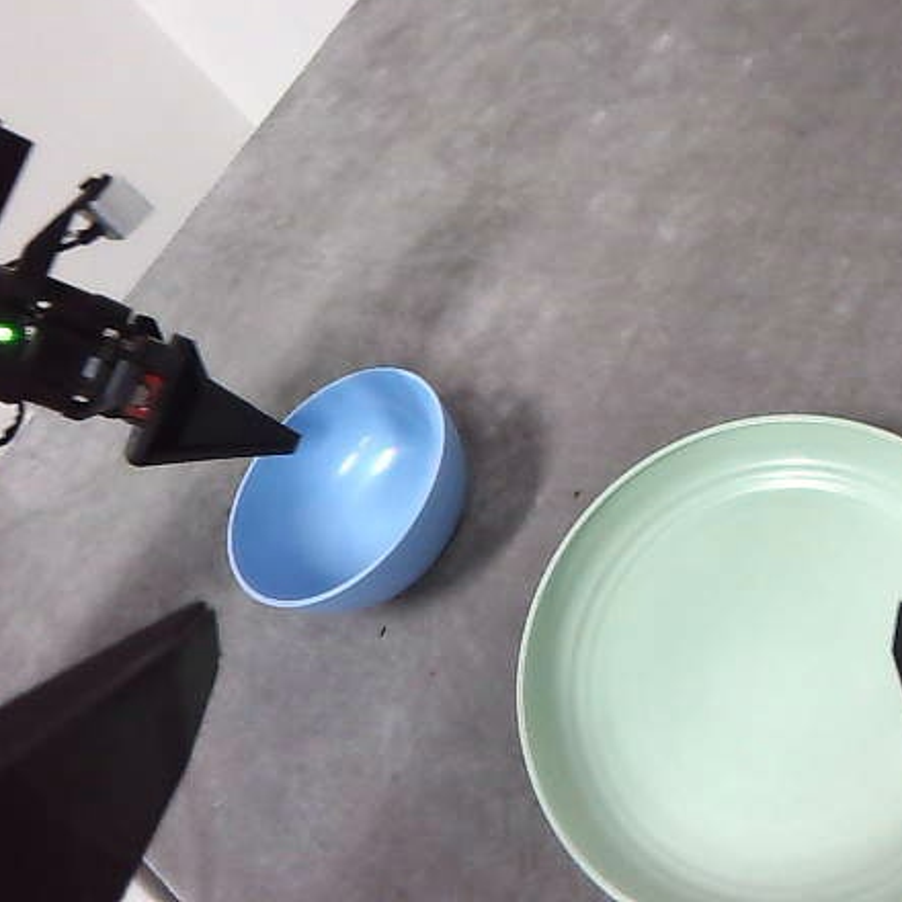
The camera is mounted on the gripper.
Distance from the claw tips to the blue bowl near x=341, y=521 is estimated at 40.8 cm.
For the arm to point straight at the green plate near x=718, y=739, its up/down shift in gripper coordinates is 17.3 cm down.
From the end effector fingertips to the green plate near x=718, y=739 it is 25.5 cm.
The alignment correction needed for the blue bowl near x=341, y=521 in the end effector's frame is 11.9 cm left and 17.2 cm down.
